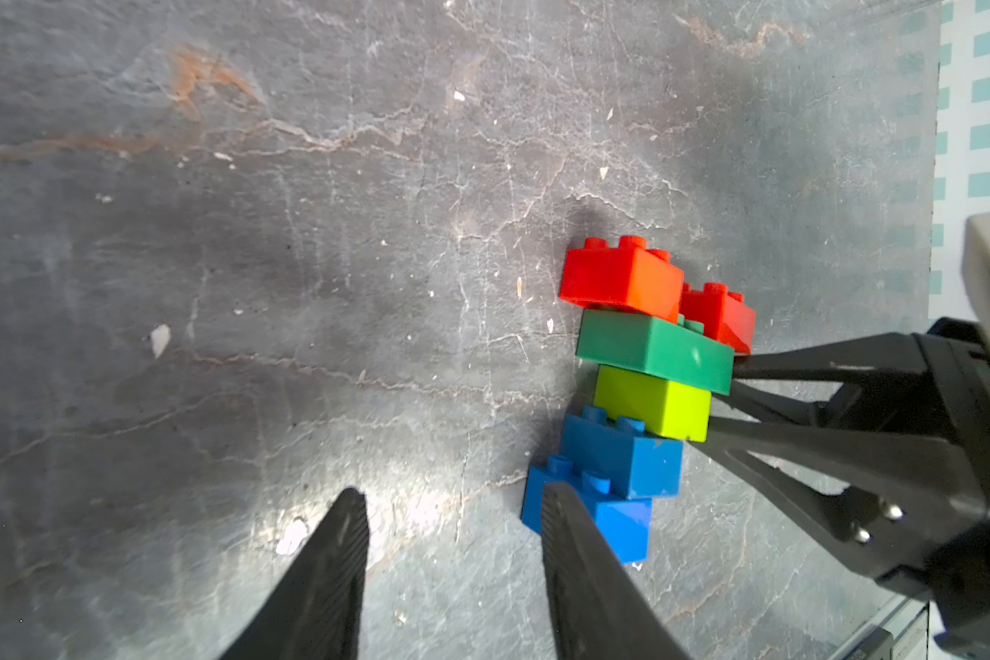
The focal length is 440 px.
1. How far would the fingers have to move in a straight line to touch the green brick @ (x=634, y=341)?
95 mm
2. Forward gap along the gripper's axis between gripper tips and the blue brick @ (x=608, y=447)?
50 mm
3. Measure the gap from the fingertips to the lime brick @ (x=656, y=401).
102 mm
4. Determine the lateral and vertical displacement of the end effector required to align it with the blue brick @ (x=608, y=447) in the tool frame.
Right by 58 mm, down by 36 mm
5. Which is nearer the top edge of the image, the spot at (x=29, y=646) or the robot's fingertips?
The robot's fingertips
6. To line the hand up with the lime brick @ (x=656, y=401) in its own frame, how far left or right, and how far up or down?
Right by 77 mm, down by 26 mm
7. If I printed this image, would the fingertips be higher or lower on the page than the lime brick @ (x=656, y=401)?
Lower
